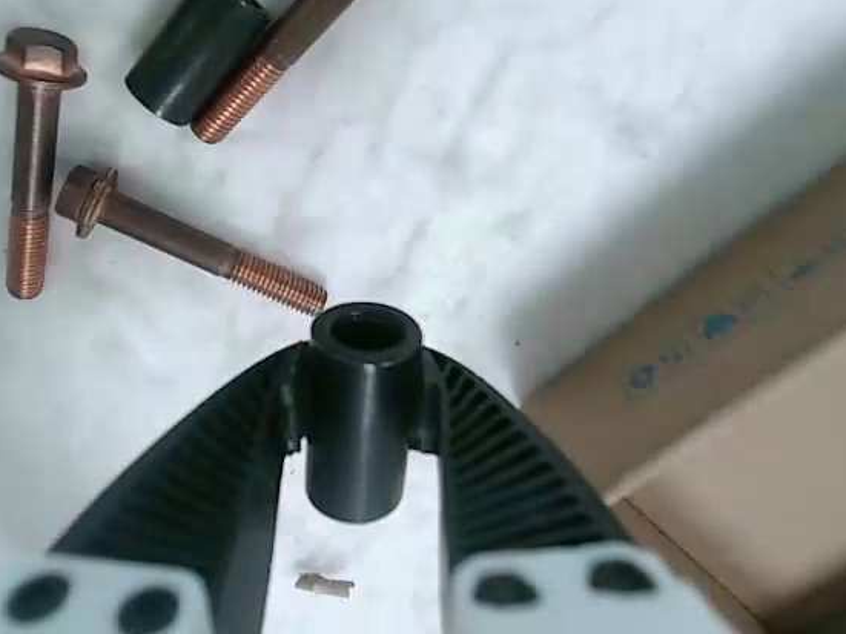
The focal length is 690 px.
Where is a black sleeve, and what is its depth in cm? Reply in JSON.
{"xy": [364, 427], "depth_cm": 12.2}
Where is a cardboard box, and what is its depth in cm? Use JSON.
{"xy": [730, 399], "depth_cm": 15.5}
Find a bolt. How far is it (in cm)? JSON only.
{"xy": [318, 13], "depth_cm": 15.2}
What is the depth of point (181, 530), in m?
0.087
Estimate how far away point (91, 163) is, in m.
0.180
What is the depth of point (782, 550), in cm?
23.0
